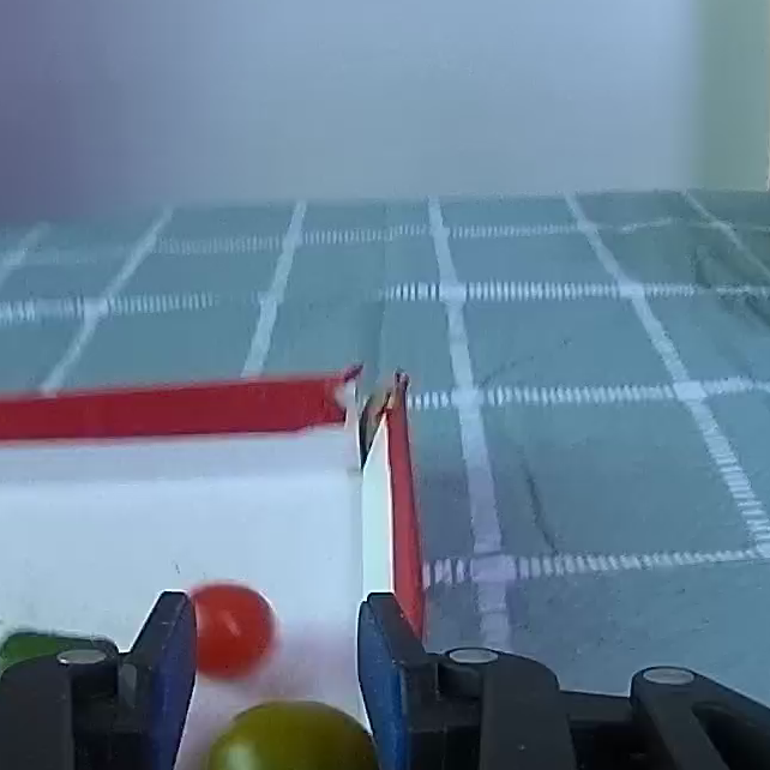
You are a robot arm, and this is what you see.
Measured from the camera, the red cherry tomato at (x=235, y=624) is 21.5 centimeters away.
